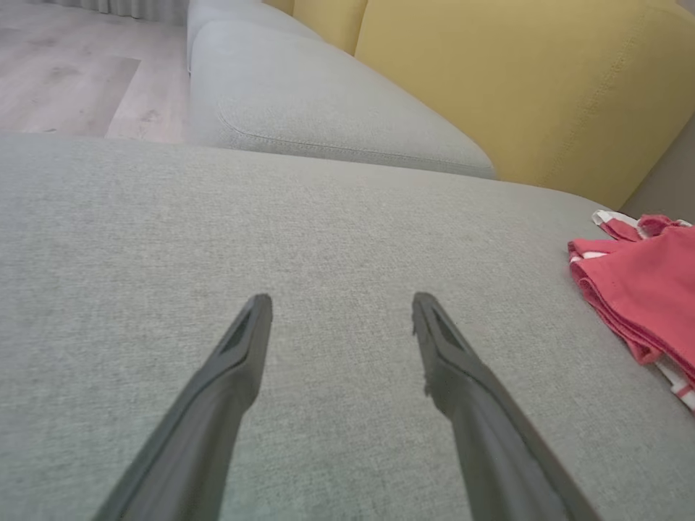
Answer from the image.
(1) Which of pixel (627, 417) or pixel (23, 391) is the shorter distance from the camera?
Solution: Pixel (23, 391) is nearer.
(2) is pixel (426, 269) nearer to camera compared to pixel (142, 37)
True or false?
Solution: true
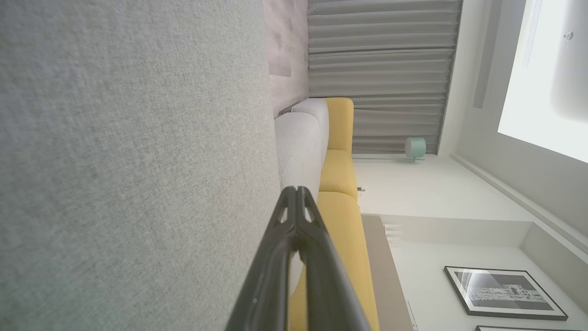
(3) Which of pixel (172, 288) or pixel (351, 202) is the shorter distance from the camera?
Solution: Pixel (172, 288) is nearer.
(4) is pixel (76, 22) nearer to camera compared to pixel (488, 68)
True or false?
Solution: true
